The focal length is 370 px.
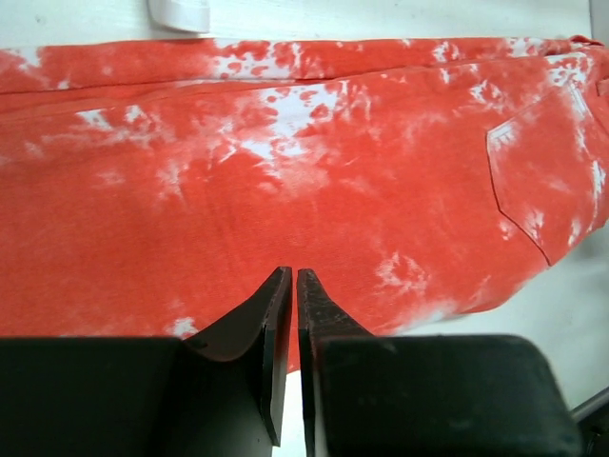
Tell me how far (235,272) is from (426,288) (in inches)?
5.02

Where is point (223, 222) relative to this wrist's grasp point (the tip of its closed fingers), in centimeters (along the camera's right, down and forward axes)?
(-4.1, -2.3, 5.9)

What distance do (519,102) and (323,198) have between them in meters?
0.224

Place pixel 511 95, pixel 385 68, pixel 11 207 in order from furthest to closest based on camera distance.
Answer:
pixel 511 95 > pixel 385 68 > pixel 11 207

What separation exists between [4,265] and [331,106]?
203 millimetres

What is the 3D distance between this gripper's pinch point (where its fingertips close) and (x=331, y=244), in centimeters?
8.2

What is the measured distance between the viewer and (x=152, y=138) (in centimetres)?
20.2

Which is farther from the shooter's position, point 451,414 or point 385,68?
point 385,68

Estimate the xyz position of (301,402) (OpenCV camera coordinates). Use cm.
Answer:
(-0.4, 11.1, 24.4)

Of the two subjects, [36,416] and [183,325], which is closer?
[36,416]

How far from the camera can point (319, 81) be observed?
25.9 cm

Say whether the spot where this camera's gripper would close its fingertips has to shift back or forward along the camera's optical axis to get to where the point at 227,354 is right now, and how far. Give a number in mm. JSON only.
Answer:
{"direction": "back", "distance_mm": 84}

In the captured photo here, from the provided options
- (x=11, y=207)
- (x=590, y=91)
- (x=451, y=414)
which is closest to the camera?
(x=451, y=414)

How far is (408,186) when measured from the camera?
0.265 meters

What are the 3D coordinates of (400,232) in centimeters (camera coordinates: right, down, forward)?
(6.2, -0.1, 25.0)

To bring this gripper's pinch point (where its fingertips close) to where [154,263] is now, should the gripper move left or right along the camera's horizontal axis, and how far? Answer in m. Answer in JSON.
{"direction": "left", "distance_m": 0.072}

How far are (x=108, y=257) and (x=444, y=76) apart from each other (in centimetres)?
27.9

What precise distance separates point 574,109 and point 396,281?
0.878ft

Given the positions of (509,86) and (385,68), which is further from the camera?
(509,86)

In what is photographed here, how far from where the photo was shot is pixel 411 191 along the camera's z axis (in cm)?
26.5

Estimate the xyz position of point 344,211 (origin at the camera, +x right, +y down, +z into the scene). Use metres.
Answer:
(0.024, -0.014, 0.238)

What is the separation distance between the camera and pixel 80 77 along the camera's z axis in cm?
19.6

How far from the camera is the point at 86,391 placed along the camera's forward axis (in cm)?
3.1

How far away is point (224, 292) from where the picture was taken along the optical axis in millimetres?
203

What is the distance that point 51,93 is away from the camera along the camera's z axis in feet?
0.626

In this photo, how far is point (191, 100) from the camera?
0.700 ft

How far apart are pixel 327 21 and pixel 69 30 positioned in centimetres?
17.2
